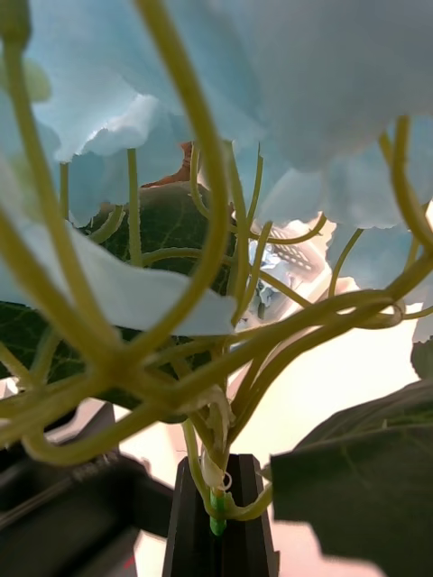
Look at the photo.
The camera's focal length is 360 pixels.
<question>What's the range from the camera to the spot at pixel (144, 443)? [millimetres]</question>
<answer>712</answer>
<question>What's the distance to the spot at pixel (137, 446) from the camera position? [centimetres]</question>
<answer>72.4</answer>
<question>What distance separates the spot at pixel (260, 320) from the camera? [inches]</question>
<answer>25.1</answer>
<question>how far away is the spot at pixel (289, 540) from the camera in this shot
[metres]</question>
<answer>0.397</answer>
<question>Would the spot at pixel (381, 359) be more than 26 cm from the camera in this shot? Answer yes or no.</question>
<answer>yes</answer>
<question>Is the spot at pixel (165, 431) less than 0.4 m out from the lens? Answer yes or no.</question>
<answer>no</answer>
